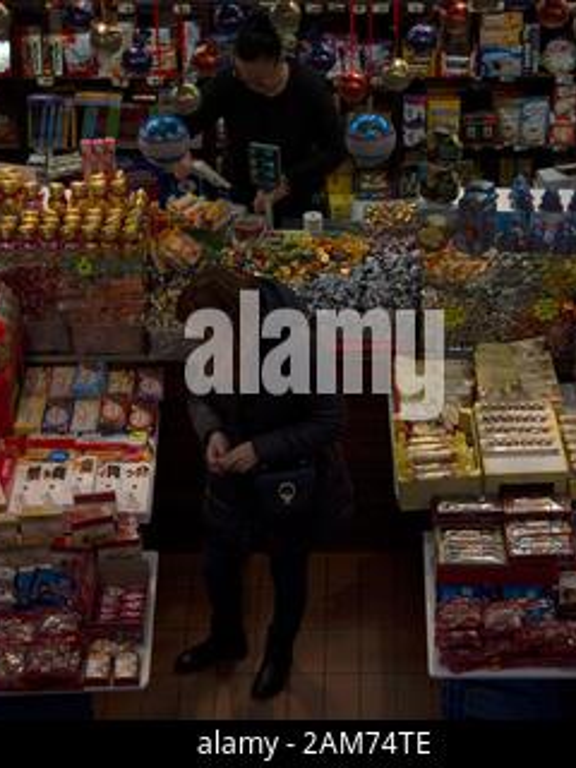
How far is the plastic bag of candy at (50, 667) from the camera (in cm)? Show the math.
Opposite edges: (27, 665), (81, 665)
Physical size ≈ 16.4 cm
Size in the image = 81 − 27 = 54 px
Focal length ≈ 1580 px
Depth = focal length × physical size / size in the image = 1580 × 16.4 / 54 = 479.9 cm
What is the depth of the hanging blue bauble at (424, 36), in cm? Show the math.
Opposite edges: (405, 37), (438, 37)
Physical size ≈ 13.6 cm
Size in the image = 438 − 405 = 33 px
Depth = focal length × physical size / size in the image = 1580 × 13.6 / 33 = 651.2 cm
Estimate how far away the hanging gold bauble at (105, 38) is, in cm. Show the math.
Opposite edges: (107, 22), (107, 54)
Physical size ≈ 12.7 cm
Size in the image = 54 − 22 = 32 px
Depth = focal length × physical size / size in the image = 1580 × 12.7 / 32 = 627.1 cm
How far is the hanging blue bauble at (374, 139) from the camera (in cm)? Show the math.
Opposite edges: (371, 112), (371, 167)
Physical size ≈ 20.5 cm
Size in the image = 167 − 112 = 55 px
Depth = focal length × physical size / size in the image = 1580 × 20.5 / 55 = 588.9 cm
